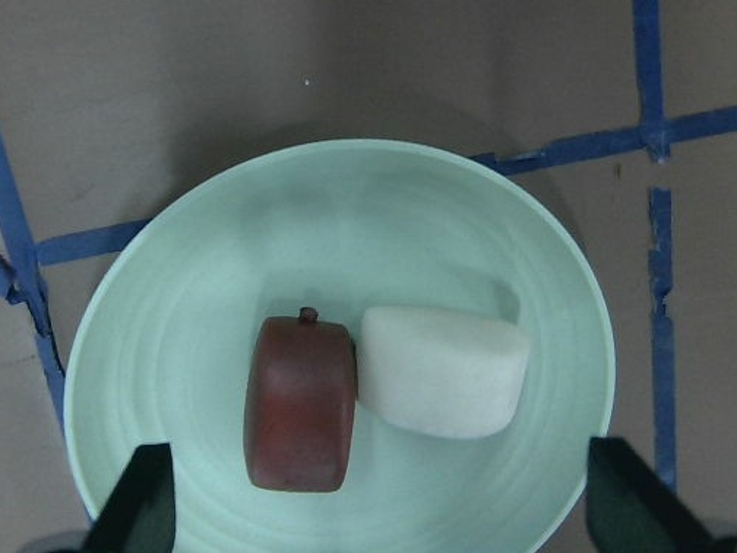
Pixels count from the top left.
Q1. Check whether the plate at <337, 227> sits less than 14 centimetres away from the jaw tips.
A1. Yes.

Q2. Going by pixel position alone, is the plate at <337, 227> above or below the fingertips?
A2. Above.

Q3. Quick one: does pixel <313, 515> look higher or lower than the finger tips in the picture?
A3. Lower.

